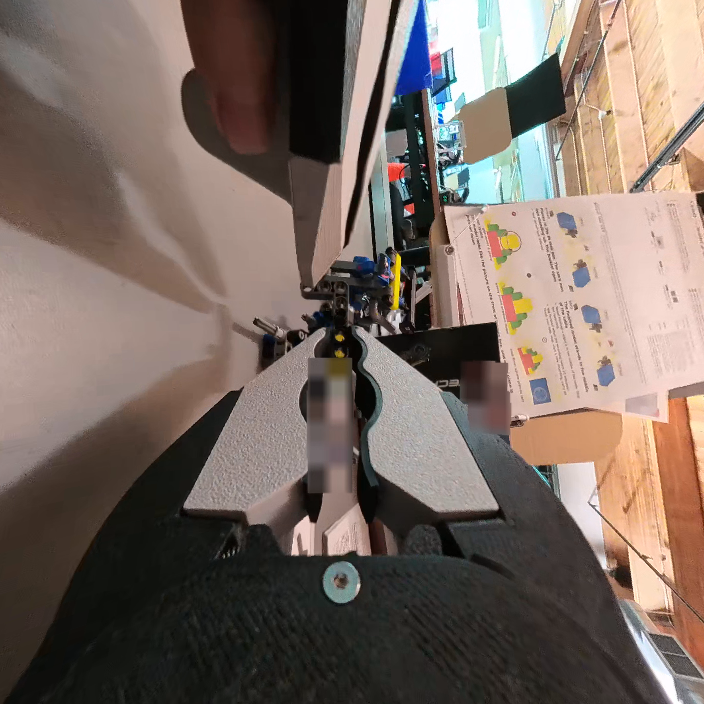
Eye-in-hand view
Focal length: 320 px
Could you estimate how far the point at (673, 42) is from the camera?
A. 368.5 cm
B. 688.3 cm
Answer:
A. 368.5 cm
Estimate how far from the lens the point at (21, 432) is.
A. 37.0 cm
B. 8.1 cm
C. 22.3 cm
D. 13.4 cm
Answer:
B. 8.1 cm
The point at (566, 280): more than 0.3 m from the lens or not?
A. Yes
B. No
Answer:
A. Yes
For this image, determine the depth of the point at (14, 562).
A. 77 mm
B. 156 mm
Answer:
A. 77 mm
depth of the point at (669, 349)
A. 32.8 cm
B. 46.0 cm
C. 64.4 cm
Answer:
B. 46.0 cm
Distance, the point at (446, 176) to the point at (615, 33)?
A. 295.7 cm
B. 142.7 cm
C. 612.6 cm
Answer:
A. 295.7 cm
